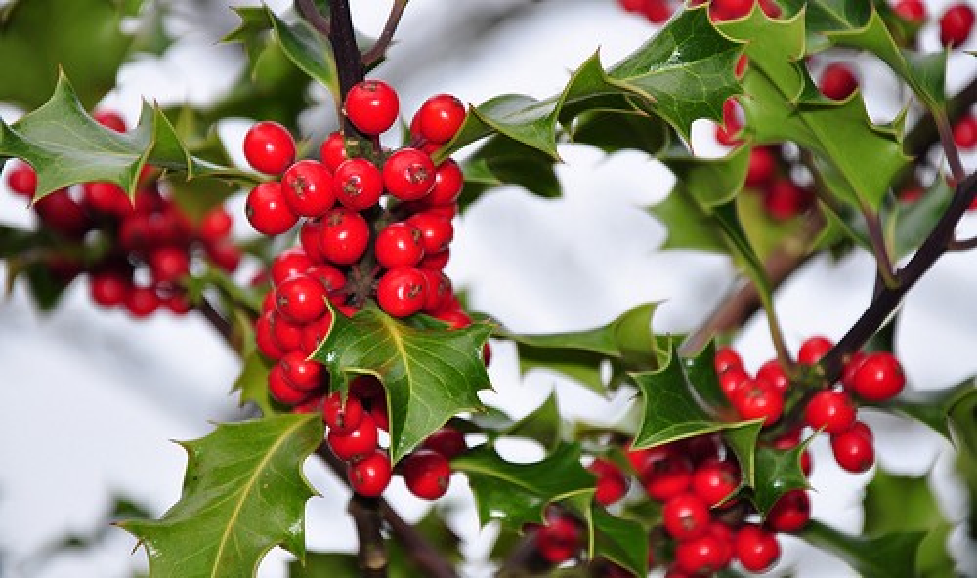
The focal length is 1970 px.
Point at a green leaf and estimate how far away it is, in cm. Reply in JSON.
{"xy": [637, 81], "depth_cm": 33.6}
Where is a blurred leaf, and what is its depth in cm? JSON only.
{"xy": [813, 112], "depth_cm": 37.5}
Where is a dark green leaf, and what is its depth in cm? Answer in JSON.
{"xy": [409, 370], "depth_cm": 33.2}
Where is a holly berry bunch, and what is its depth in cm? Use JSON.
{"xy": [358, 264], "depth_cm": 35.7}
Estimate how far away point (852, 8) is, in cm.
39.1
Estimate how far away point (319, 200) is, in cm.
34.0
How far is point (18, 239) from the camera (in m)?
0.46
